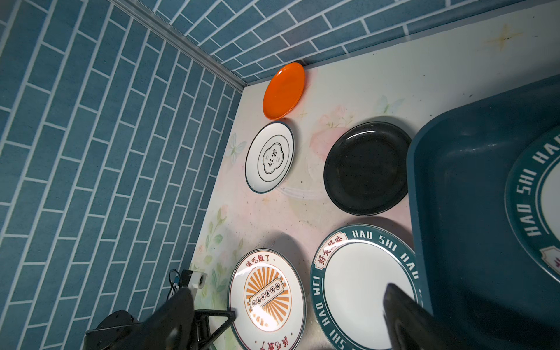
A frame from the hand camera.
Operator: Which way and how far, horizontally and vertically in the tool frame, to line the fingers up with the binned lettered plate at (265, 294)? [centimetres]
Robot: left: 3.5 and down: 28.0
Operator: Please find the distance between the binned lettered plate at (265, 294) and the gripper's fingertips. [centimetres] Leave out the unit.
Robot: 34.6
